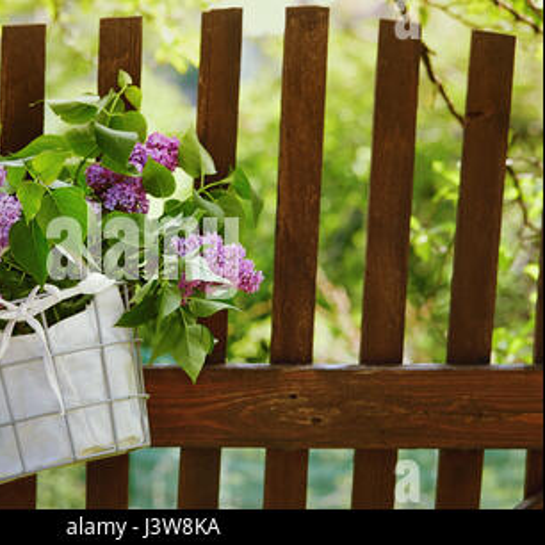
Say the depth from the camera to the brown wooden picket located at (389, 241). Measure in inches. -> 64.3 inches
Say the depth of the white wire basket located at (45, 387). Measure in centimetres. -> 136.9 centimetres
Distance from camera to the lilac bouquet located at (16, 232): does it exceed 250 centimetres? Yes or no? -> no
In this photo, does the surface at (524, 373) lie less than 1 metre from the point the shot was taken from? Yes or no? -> no
